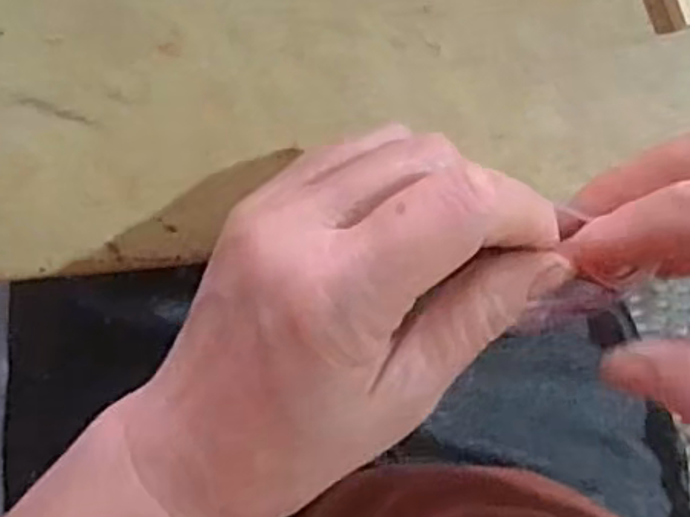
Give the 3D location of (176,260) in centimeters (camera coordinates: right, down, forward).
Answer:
(-5.2, 0.0, 28.2)

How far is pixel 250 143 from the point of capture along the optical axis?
0.285 m

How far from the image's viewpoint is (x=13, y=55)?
0.916 feet

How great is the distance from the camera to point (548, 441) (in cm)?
46.4

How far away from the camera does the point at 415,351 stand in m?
0.229

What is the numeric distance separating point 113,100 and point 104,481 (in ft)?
0.383

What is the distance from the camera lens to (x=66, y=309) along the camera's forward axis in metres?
0.513

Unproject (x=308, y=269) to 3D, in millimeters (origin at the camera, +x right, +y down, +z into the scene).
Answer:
(-8, 2, 206)

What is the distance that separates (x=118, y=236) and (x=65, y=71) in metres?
0.055

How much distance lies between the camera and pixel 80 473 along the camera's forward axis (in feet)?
0.817

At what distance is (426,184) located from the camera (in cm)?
20.7

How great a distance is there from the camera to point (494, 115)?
29.1 cm

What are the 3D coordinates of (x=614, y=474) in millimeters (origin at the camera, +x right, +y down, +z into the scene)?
(146, 116, 468)

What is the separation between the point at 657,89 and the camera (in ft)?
0.972

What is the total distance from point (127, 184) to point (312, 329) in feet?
0.345
